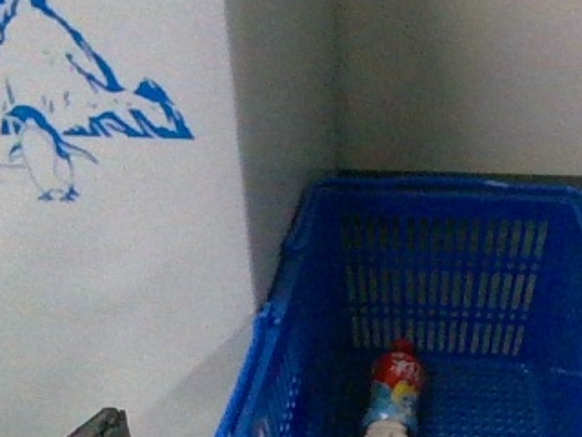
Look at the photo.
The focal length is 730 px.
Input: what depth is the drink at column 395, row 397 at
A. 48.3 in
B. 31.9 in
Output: B
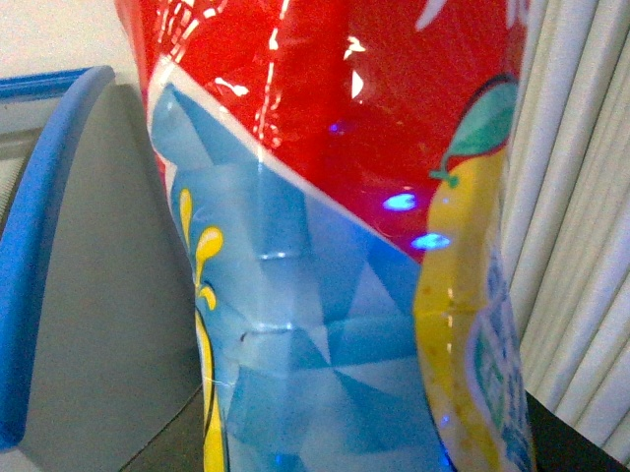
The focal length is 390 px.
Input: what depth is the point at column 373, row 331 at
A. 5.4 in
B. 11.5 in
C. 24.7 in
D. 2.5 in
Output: D
